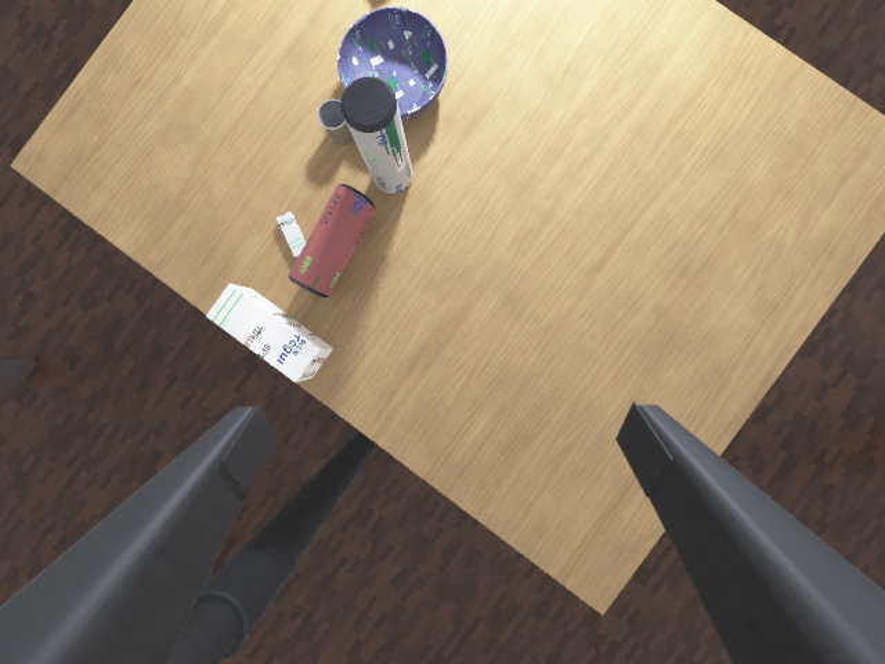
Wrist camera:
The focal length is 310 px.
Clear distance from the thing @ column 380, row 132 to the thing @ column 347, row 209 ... 1.0 in
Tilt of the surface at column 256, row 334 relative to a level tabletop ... 0 deg
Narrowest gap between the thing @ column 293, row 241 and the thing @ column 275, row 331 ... 2.7 in
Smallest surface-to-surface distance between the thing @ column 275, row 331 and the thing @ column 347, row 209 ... 1.7 in
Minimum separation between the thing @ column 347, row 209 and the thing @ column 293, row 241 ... 0.3 in
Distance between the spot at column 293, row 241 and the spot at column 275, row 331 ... 4.9 in
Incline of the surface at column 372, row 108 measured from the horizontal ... 0 deg
